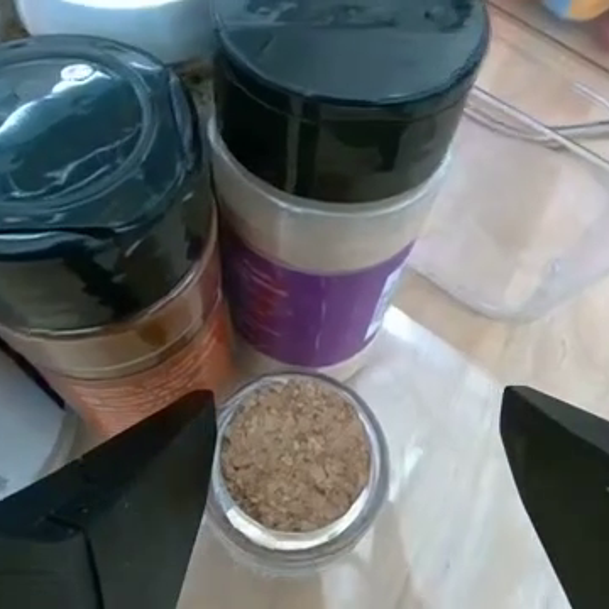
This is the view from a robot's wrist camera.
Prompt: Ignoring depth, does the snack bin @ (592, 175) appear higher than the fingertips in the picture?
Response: yes

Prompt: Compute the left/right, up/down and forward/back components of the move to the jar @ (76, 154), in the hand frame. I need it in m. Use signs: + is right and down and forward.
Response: (-0.044, -0.049, -0.013)

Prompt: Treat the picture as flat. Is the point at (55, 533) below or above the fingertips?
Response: below

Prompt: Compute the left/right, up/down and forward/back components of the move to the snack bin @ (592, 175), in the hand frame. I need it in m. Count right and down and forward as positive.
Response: (+0.119, -0.029, +0.156)

